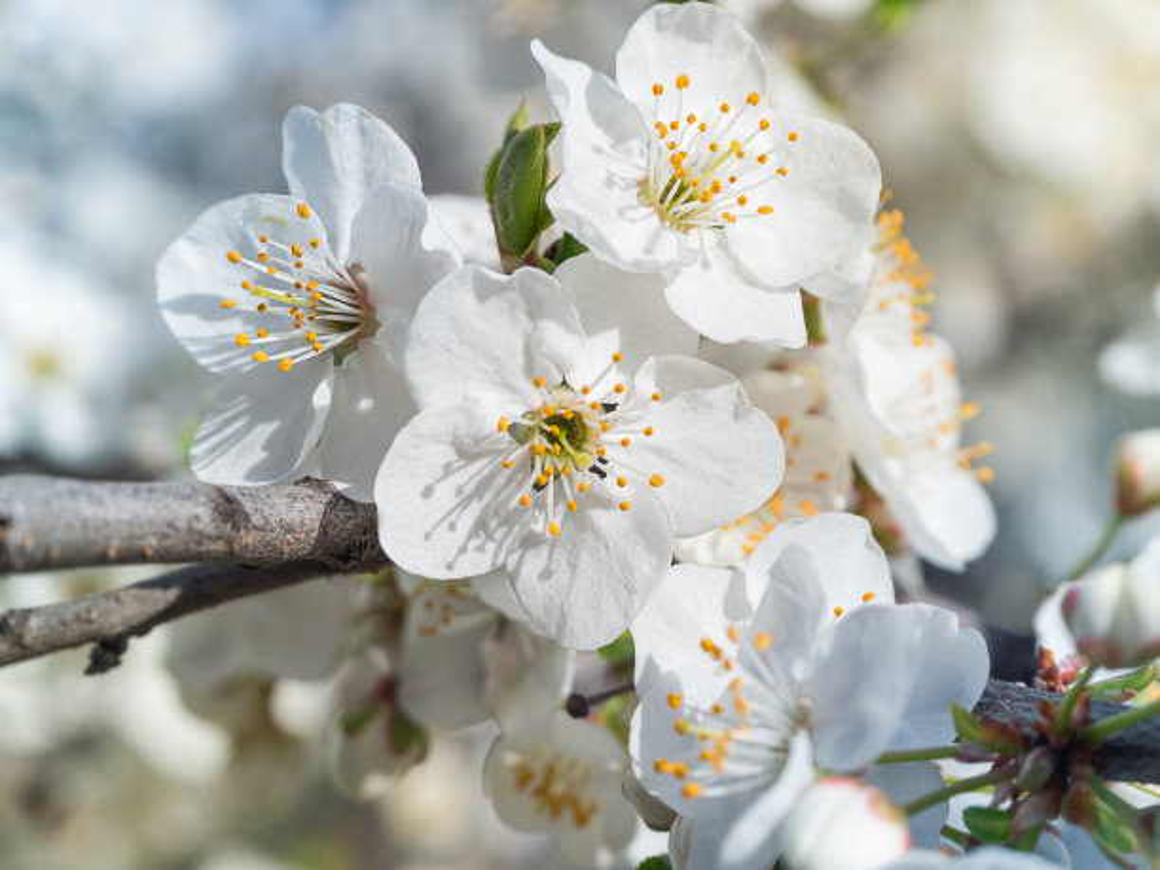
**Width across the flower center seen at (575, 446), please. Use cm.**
0.9 cm

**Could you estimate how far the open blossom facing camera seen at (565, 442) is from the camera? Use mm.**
109 mm

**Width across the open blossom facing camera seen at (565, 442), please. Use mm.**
22 mm

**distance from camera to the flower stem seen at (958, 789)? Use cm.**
10.0 cm

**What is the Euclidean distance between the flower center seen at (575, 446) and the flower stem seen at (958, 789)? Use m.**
0.031 m

